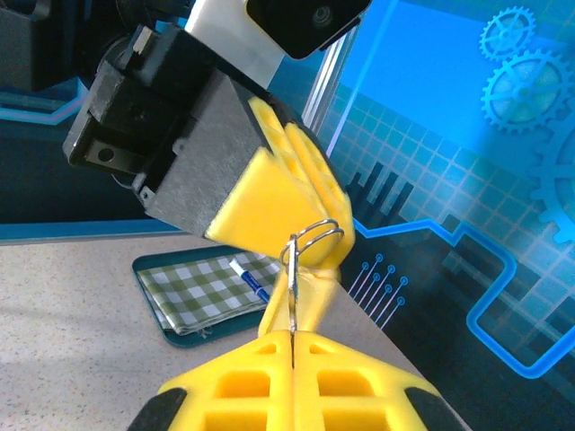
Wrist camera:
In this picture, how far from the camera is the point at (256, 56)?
Along the camera's viewing axis, the point at (256, 56) is 0.151 metres out.

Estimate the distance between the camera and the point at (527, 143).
Measured from the camera, the point at (527, 143) is 0.550 metres away.

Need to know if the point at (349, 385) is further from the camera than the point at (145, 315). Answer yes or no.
no

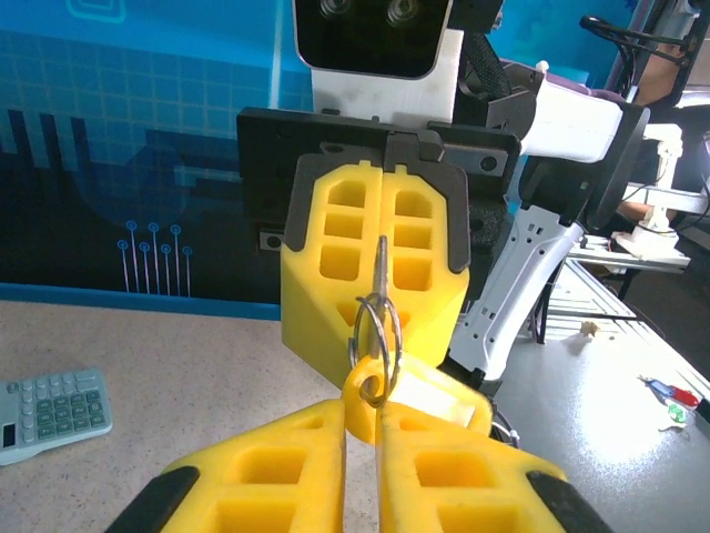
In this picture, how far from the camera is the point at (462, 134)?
Along the camera's viewing axis, the point at (462, 134) is 0.158 metres out.

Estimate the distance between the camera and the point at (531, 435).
Measured from the camera, the point at (531, 435) is 0.617 metres away.

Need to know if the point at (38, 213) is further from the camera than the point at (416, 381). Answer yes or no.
yes

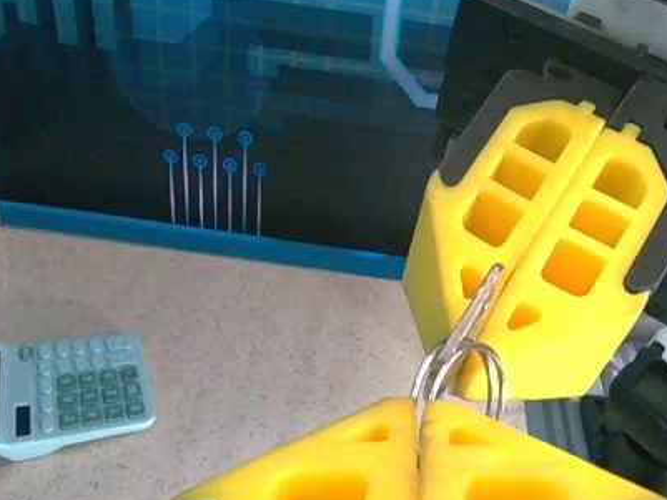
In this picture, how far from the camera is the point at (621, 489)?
Along the camera's viewing axis, the point at (621, 489) is 0.066 metres out.

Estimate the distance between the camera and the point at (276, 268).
Measured from the camera, the point at (276, 268) is 0.785 metres away.

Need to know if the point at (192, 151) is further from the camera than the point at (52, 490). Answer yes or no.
yes

